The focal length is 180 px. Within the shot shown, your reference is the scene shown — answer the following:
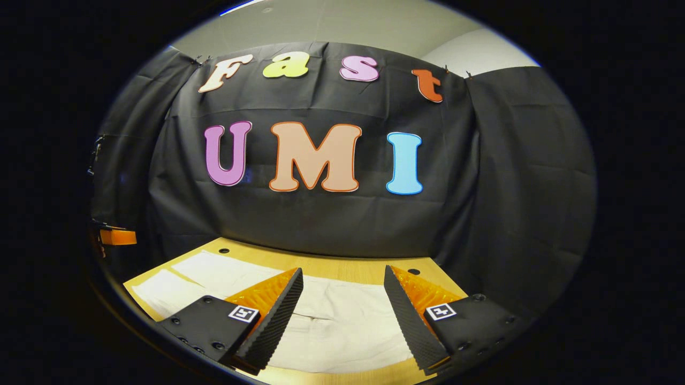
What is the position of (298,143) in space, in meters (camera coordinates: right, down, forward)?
(-0.175, -0.240, 0.628)

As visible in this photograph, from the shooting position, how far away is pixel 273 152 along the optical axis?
0.63 metres

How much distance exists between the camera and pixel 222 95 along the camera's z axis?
1.806 ft

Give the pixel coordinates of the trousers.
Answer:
(332, 329)

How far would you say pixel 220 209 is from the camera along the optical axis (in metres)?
0.67

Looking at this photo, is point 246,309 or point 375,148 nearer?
point 246,309

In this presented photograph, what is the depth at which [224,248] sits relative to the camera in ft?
2.09

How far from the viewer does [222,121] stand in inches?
22.55

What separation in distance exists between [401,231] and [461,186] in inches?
15.62

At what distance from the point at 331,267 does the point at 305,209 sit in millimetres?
284

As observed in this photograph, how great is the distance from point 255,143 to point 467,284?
126.5cm

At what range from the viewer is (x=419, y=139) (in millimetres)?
679

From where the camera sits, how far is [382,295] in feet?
1.47

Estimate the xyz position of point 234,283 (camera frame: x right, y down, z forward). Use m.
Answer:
(-0.353, 0.318, 0.412)

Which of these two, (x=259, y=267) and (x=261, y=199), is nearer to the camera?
(x=259, y=267)

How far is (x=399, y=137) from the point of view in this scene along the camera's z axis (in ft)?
2.21

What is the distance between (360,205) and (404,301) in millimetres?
598

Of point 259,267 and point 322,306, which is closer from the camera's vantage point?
point 322,306
